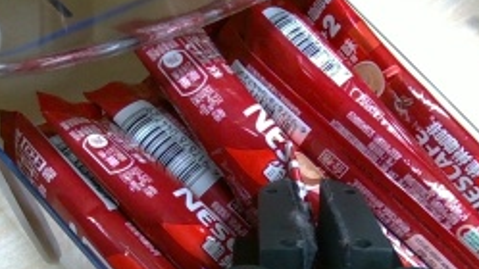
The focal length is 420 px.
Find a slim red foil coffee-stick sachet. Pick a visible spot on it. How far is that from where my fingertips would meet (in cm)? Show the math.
Where the fingertips would meet: at (305, 214), depth: about 11.4 cm
Slim red foil coffee-stick sachet: at (81, 202), depth: about 10.1 cm
Ahead = object depth - fingertip depth = 10.1 - 11.4 = -1.3 cm
Right of the fingertips: about -5.5 cm
Down from the fingertips: about -0.4 cm
Distance = sqrt(ahead^2 + right^2 + down^2) = sqrt((-1.3)^2 + (-5.5)^2 + (-0.4)^2) = 5.7 cm
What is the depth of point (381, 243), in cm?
7.8
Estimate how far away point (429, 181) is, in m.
0.123
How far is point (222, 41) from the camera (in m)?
0.135
